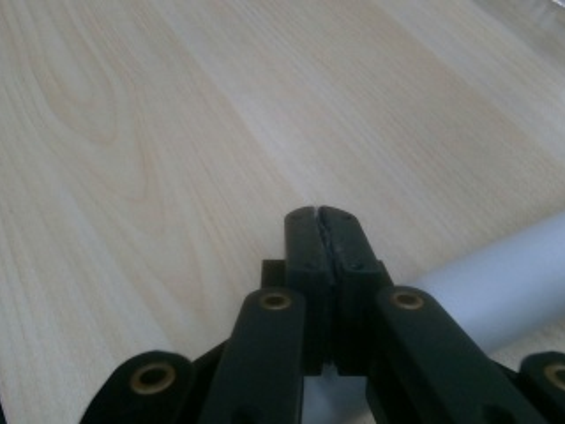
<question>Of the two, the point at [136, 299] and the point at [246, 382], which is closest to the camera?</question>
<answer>the point at [246, 382]</answer>
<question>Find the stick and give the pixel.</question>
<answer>[553, 257]</answer>
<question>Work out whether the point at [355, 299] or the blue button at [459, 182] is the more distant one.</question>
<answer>blue button not found</answer>
